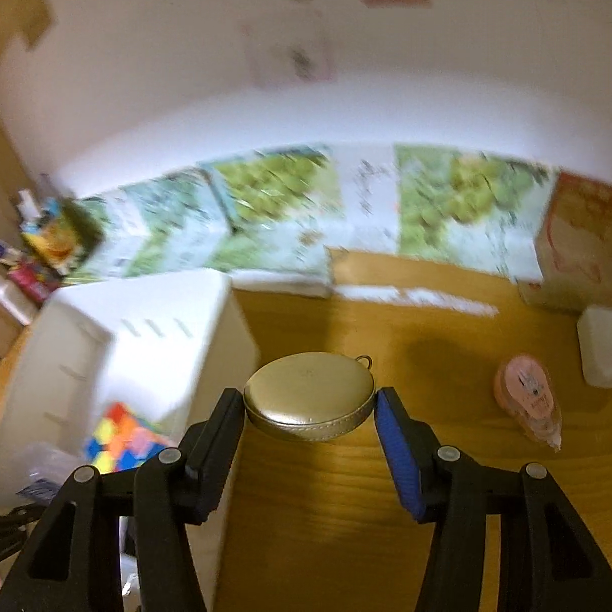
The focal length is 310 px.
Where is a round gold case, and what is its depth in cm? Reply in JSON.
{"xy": [309, 394], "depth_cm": 11.0}
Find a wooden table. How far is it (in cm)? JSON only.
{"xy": [355, 512], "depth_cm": 18.1}
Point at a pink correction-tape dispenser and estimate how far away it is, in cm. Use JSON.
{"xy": [529, 397], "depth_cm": 18.1}
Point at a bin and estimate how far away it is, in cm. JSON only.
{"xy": [115, 352], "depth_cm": 30.9}
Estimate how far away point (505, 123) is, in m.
0.190
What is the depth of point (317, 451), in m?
0.213
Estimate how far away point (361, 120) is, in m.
0.237
